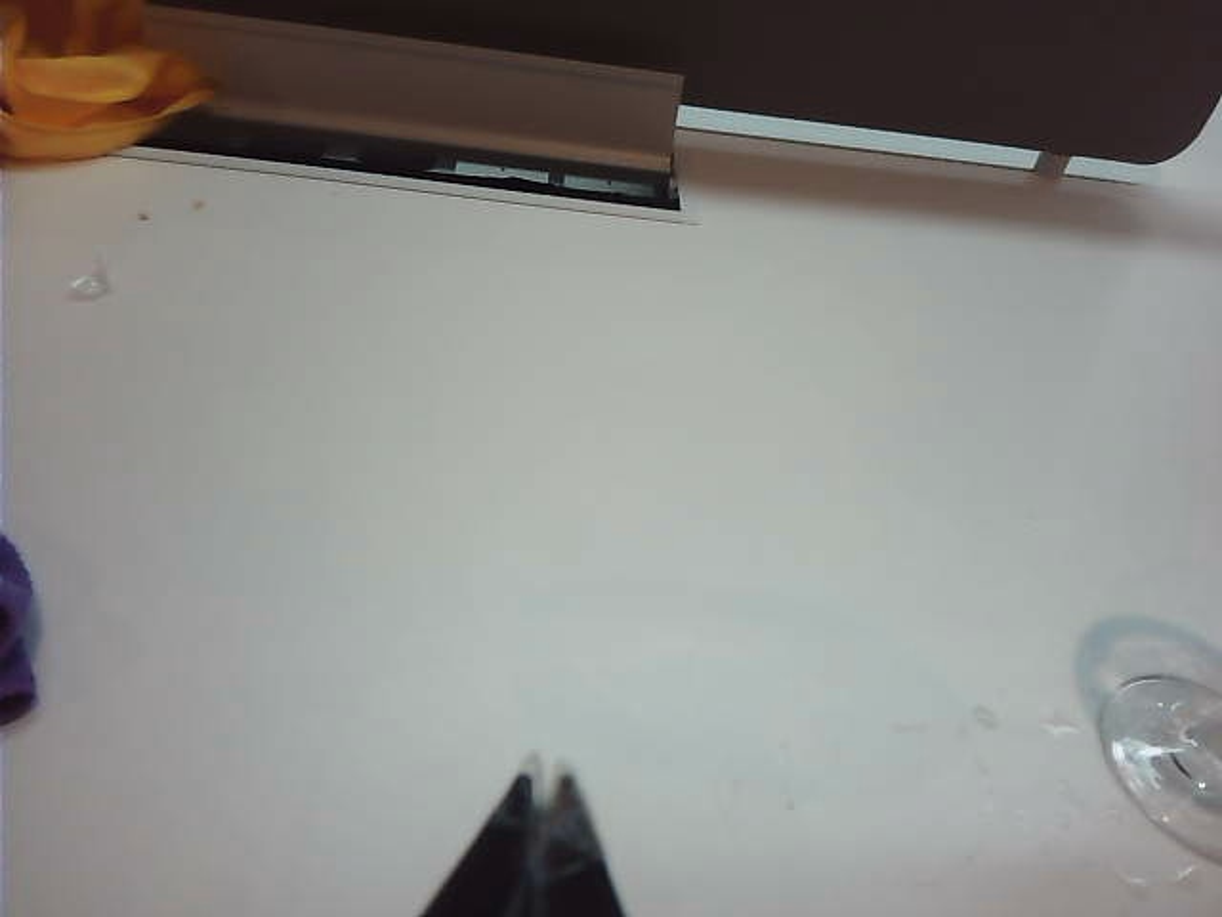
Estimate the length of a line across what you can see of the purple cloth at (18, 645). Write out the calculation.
True size ≈ 5.5 cm
Edges: (18, 553), (18, 717)
Size in the image = 717 - 553 = 164 px
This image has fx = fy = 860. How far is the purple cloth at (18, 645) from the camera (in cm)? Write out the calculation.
Distance = focal length × true size / size in the image = 860 × 5.5 / 164 = 28.8 cm
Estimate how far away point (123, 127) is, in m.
0.535
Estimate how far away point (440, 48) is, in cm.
59.9
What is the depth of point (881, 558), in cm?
37.2
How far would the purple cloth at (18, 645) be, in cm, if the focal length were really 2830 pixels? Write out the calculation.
Distance = focal length × true size / size in the image = 2830 × 5.5 / 164 = 94.9 cm
